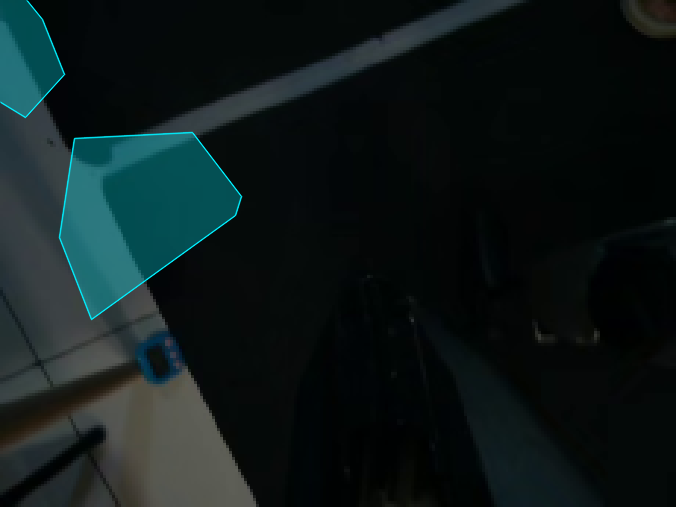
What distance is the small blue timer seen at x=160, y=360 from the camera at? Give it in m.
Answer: 0.594 metres
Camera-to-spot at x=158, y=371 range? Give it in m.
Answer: 0.595 metres
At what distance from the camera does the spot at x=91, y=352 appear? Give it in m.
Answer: 0.594 metres
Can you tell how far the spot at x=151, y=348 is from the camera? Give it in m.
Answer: 0.591 metres
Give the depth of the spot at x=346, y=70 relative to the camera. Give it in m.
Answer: 0.550 metres
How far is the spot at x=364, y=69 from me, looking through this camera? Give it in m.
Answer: 0.551 metres
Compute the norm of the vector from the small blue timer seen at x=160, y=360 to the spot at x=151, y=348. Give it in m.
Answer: 0.022 metres
